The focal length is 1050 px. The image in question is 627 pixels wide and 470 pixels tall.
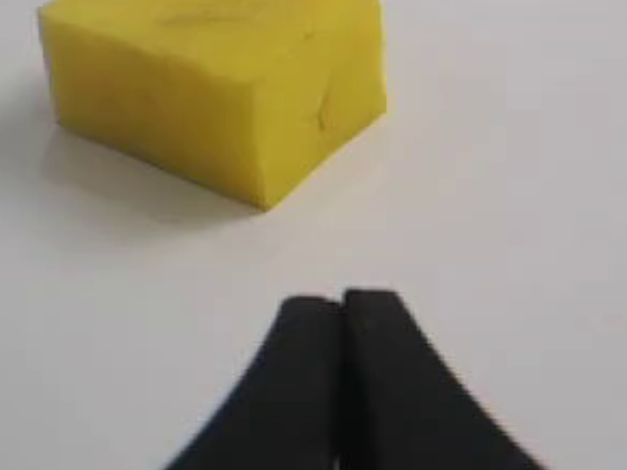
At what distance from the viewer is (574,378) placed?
362 mm

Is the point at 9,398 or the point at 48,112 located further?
the point at 48,112

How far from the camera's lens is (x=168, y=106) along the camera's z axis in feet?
1.43

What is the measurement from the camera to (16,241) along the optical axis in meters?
0.43

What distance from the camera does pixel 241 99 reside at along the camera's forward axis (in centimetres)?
40.8

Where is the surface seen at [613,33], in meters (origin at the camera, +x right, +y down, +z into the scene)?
(0.159, -0.107, 0.553)

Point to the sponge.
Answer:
[213, 63]

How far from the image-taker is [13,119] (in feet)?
1.66

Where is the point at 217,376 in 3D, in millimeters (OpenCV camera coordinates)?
(-33, 48, 369)

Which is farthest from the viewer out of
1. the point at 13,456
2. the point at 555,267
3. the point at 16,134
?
the point at 16,134

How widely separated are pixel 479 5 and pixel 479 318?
258mm

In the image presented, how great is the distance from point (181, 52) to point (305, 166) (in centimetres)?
7.3

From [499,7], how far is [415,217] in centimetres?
20.1

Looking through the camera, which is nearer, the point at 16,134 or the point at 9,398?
the point at 9,398

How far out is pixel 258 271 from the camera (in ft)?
1.35

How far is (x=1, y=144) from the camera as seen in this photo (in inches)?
19.26

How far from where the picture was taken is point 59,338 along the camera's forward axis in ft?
1.27

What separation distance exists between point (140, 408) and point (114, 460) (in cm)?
2.1
